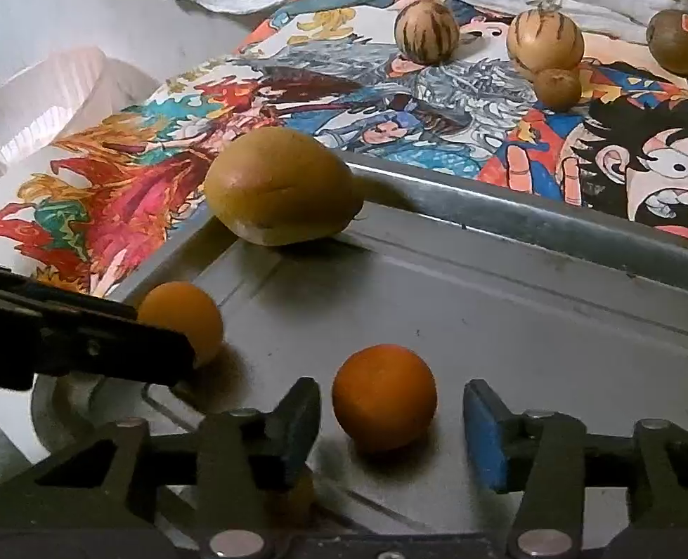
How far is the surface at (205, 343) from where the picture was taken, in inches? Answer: That's 7.6 inches.
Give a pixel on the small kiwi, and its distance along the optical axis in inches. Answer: (556, 88), 11.1 inches
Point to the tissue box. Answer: This image doesn't seem to have a tissue box in it.
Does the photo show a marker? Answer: no
